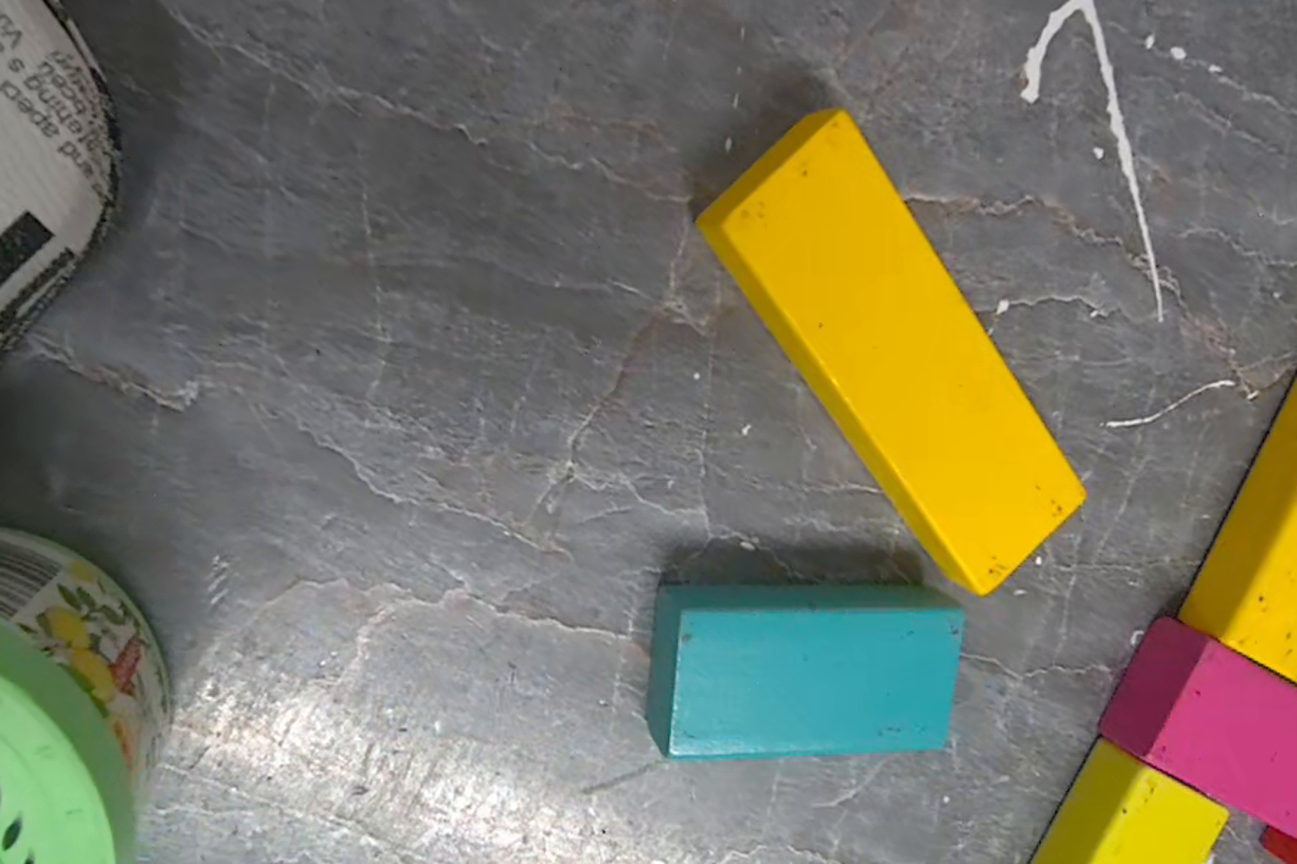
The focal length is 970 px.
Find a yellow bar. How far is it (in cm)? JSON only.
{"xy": [815, 232], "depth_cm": 17.5}
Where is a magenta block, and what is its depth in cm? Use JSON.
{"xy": [1208, 719], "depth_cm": 21.1}
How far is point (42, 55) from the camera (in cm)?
13.0
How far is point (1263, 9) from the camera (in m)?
0.202
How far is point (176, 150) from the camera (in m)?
0.162
